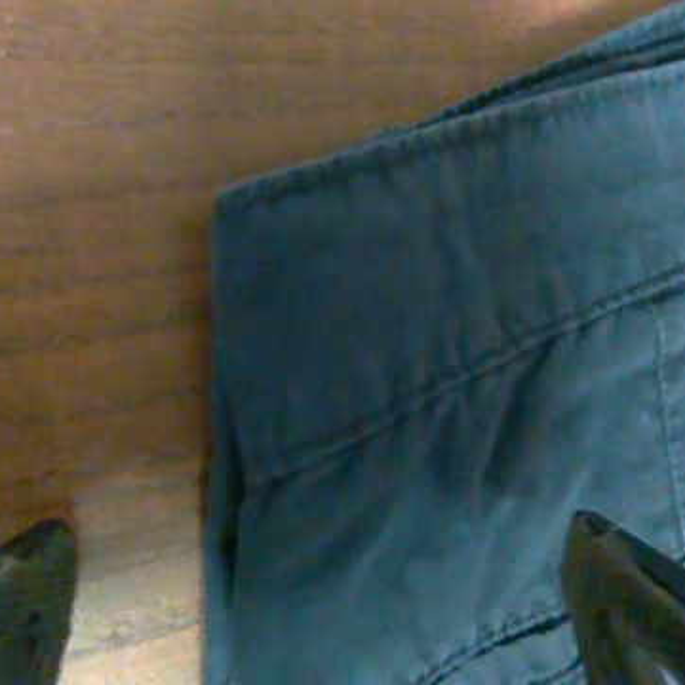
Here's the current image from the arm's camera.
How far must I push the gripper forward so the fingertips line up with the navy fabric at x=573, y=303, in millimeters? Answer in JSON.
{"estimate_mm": 56}
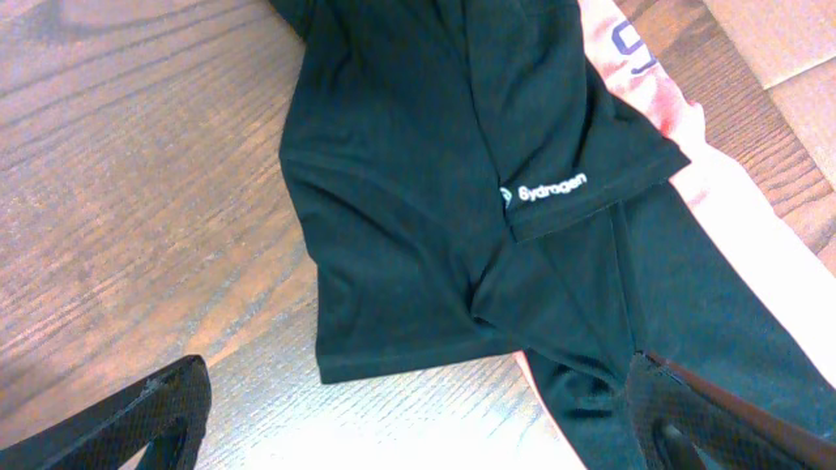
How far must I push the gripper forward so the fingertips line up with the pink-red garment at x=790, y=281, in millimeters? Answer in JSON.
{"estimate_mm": 218}
